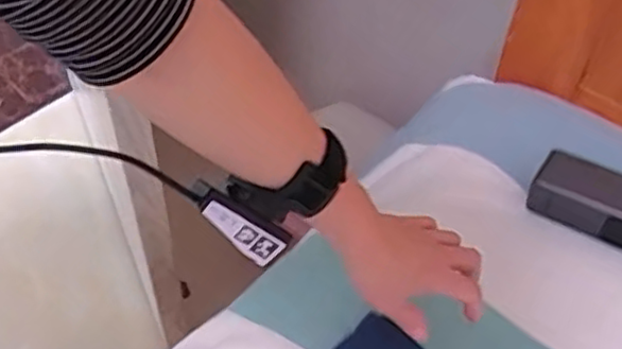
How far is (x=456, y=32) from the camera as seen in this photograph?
119.0 centimetres

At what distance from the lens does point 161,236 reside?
96.3cm

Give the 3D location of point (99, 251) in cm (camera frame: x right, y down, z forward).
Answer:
(-45.3, 16.5, 145.2)

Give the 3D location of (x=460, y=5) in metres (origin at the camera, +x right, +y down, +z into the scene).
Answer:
(0.227, -0.260, 1.147)

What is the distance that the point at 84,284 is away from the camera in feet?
4.656

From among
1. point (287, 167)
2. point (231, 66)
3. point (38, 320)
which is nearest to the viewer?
point (231, 66)

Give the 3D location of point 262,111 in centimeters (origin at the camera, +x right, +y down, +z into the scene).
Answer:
(-3.0, -3.6, 41.9)

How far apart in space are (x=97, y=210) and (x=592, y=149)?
3.488 feet

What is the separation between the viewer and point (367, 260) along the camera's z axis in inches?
20.14

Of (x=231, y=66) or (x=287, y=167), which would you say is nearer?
(x=231, y=66)

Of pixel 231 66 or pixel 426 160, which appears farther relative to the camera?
pixel 426 160

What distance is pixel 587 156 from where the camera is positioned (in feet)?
2.432

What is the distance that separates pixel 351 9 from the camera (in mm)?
1324

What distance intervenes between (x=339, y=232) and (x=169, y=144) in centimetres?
61.5

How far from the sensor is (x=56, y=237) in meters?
1.448

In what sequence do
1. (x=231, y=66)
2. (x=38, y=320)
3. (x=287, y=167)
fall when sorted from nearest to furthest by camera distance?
(x=231, y=66), (x=287, y=167), (x=38, y=320)

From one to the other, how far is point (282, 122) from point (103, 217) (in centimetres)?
115.2

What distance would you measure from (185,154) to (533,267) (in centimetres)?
55.0

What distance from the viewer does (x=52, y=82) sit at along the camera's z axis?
6.049ft

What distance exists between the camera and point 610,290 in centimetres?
70.3

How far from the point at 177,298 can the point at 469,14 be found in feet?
2.096

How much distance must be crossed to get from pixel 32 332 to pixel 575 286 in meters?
1.052
